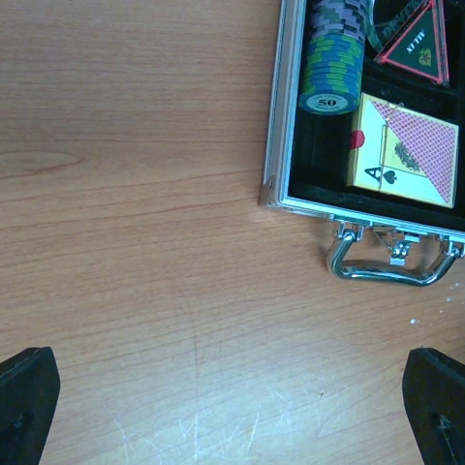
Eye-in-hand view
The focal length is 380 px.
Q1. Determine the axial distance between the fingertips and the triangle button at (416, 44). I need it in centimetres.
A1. approximately 24.0 cm

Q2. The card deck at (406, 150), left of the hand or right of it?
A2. right

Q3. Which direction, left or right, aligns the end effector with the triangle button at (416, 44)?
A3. right

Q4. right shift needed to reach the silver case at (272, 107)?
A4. yes

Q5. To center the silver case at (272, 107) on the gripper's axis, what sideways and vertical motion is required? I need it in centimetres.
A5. right 2.8 cm; up 4.2 cm

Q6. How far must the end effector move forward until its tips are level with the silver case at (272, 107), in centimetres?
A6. approximately 19.5 cm

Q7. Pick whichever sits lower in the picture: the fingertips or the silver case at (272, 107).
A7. the fingertips

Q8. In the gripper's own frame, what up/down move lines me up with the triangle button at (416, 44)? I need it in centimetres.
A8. up 8.3 cm

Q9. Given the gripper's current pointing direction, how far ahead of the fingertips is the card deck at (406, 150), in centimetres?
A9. approximately 19.4 cm

